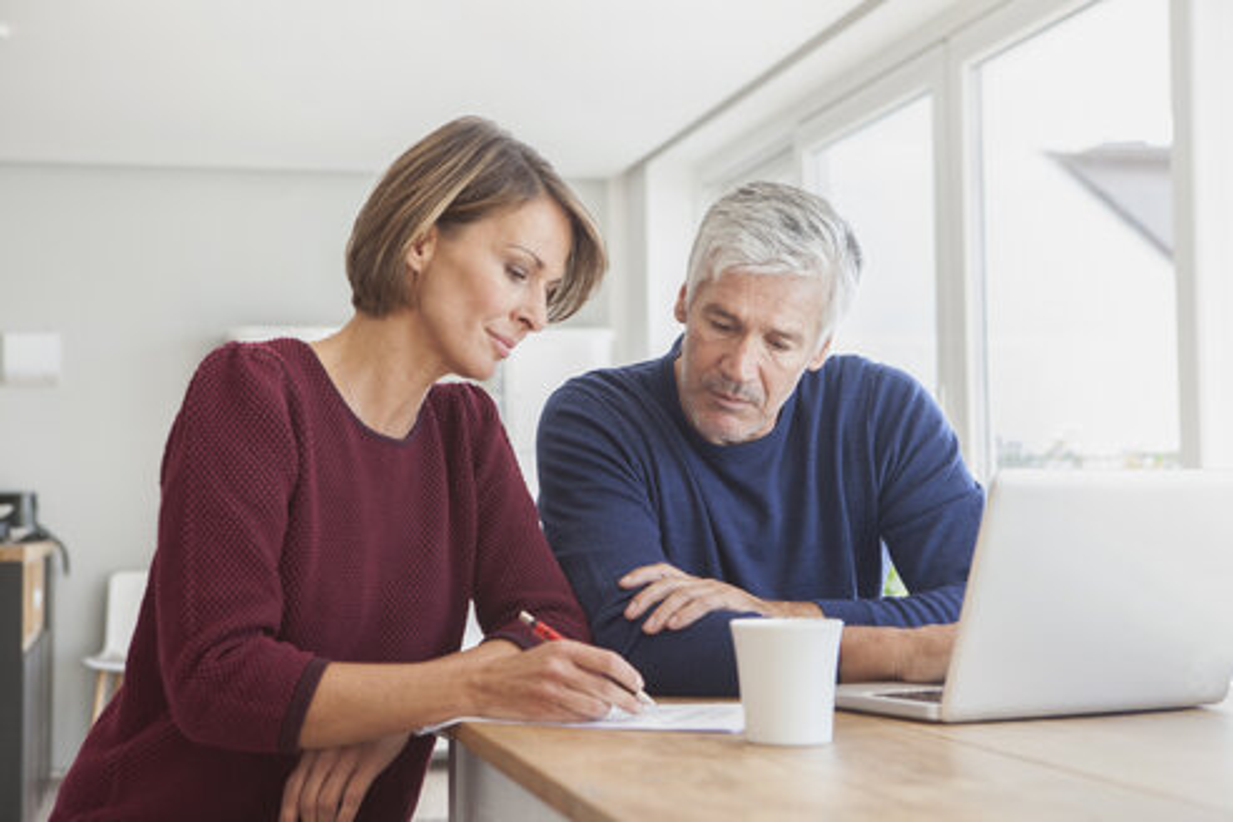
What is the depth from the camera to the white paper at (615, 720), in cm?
129.8
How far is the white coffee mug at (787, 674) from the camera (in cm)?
114.7
